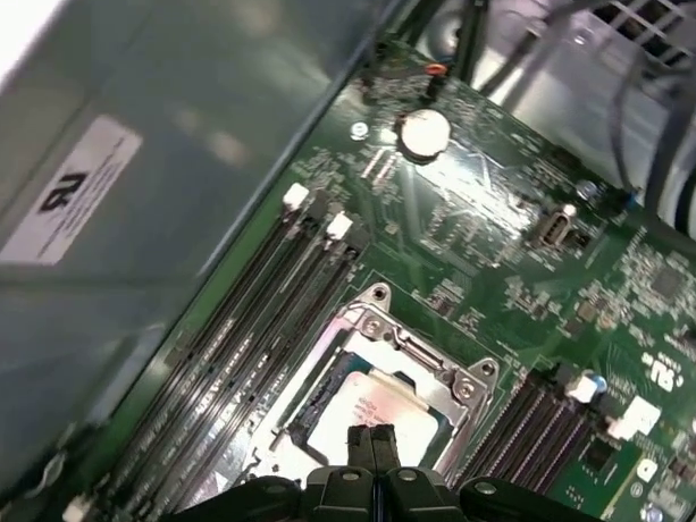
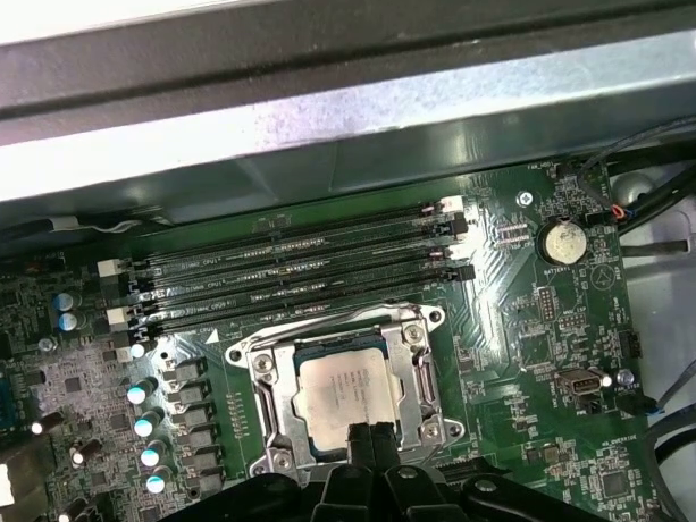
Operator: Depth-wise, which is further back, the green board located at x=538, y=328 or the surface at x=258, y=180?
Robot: From the camera's viewpoint, the farther of the green board located at x=538, y=328 and the surface at x=258, y=180 is the green board located at x=538, y=328.
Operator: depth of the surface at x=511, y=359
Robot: The surface at x=511, y=359 lies at roughly 218 millimetres from the camera.
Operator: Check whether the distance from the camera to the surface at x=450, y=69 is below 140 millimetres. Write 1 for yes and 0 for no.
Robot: 1
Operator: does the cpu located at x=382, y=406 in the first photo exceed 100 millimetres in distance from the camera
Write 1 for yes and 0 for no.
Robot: 1
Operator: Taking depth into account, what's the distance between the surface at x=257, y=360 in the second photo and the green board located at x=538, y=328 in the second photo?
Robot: The straight-line distance between the surface at x=257, y=360 in the second photo and the green board located at x=538, y=328 in the second photo is 135 millimetres.
